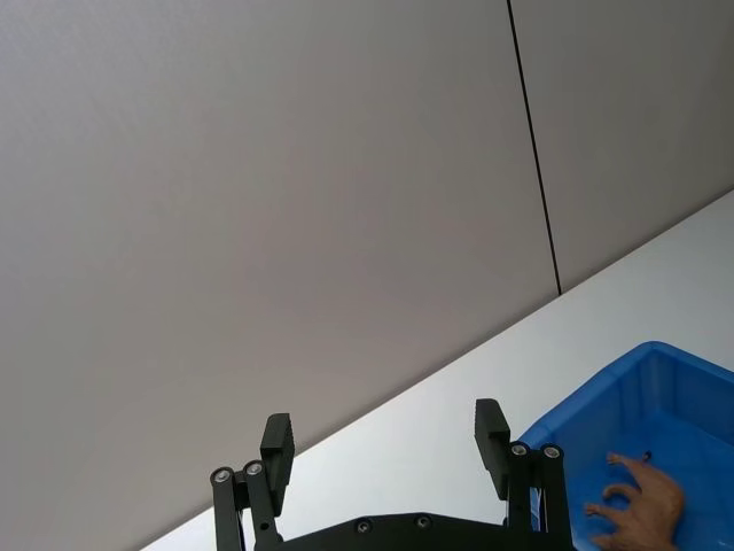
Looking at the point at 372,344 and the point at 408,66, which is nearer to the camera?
the point at 408,66

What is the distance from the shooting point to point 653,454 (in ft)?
1.138

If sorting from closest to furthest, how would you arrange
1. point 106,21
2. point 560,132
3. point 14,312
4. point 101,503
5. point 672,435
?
point 106,21 → point 14,312 → point 672,435 → point 101,503 → point 560,132

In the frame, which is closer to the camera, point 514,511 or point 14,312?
point 514,511

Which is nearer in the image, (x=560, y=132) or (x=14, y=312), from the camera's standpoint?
(x=14, y=312)

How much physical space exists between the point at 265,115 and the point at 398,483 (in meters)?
0.334

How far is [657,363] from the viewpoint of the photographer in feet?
1.145

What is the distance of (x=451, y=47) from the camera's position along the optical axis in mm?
411

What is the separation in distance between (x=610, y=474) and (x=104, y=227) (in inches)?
16.79

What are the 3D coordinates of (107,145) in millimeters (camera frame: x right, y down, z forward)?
(-188, -89, 322)

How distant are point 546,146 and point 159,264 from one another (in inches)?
15.82

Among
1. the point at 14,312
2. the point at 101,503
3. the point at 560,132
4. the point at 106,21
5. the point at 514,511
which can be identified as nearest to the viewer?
the point at 514,511

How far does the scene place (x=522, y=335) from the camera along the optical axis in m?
0.512

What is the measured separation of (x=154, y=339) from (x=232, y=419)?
0.108 meters

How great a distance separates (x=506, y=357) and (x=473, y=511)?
175 millimetres

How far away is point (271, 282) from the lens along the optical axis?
1.314 ft

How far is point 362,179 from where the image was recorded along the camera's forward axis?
1.346 feet

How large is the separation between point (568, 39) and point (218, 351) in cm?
46.1

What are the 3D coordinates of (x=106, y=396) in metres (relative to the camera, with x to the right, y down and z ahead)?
(-0.215, 0.105, 0.367)

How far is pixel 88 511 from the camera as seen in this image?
15.22 inches

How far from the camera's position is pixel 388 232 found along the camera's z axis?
1.429ft

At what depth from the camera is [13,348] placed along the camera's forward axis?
1.083 ft

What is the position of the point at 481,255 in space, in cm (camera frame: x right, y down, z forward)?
(12.2, -1.4, 49.1)
